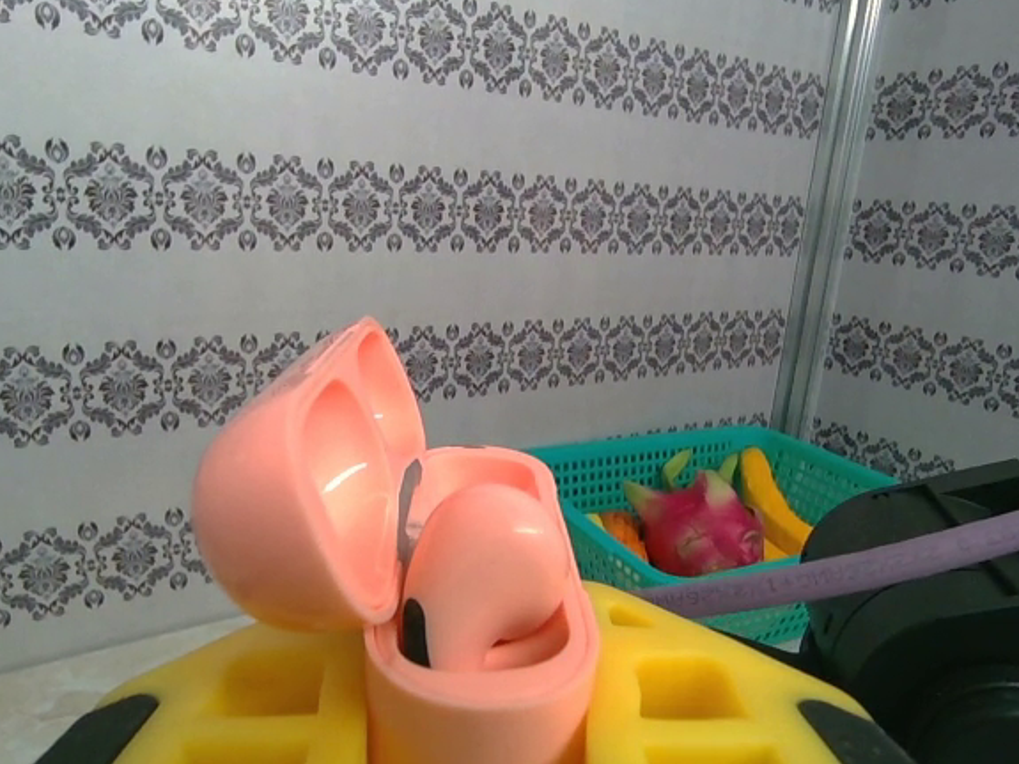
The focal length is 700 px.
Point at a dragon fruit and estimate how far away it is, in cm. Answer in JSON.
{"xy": [700, 530], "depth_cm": 59.5}
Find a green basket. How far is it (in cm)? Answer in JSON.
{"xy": [814, 477], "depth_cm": 74.1}
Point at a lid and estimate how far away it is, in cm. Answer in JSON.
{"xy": [307, 479], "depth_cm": 5.3}
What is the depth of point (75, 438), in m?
0.490
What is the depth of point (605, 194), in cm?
67.8
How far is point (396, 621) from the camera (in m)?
0.064
